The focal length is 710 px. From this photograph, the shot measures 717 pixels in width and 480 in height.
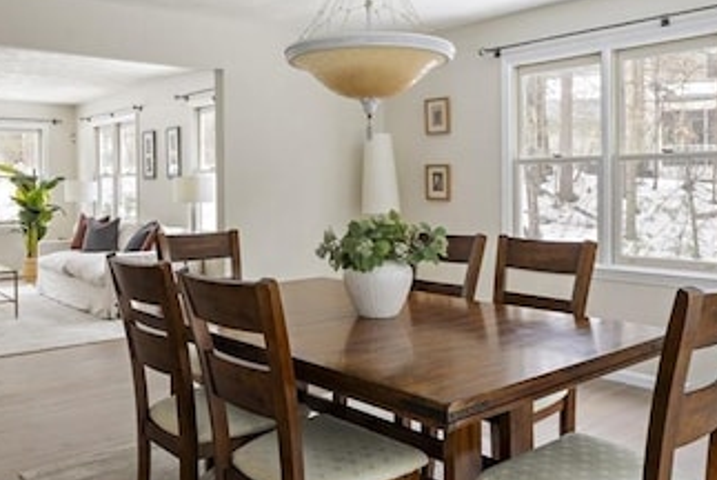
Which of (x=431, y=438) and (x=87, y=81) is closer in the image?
(x=431, y=438)

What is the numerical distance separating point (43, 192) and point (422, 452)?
308 inches

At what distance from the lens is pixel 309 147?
5.60 m

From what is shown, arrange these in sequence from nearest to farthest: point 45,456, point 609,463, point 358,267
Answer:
point 609,463, point 358,267, point 45,456

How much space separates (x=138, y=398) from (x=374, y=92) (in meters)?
1.40

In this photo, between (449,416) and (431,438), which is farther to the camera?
(431,438)

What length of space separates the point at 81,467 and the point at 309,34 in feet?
11.0

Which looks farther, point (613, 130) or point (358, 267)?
point (613, 130)

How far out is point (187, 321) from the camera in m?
2.13

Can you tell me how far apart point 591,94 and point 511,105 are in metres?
0.60

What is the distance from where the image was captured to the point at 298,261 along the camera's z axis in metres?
5.62

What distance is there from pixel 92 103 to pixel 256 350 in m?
8.44

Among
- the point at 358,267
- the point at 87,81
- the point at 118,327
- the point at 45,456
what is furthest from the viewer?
the point at 87,81

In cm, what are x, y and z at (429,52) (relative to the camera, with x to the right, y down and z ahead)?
(26, -69, 258)

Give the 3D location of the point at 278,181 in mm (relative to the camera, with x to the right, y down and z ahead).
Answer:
(-621, -462, 5441)

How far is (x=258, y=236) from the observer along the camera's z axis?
535 cm

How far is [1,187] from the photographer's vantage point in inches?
366

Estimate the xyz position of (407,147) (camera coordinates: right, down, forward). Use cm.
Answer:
(40, -77, 581)

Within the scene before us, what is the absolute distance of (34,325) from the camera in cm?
608

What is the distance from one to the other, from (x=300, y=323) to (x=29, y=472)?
5.06 feet

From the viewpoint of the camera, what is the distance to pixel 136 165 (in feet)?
27.8

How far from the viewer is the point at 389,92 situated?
2.73 m

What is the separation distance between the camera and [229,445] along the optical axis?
205cm
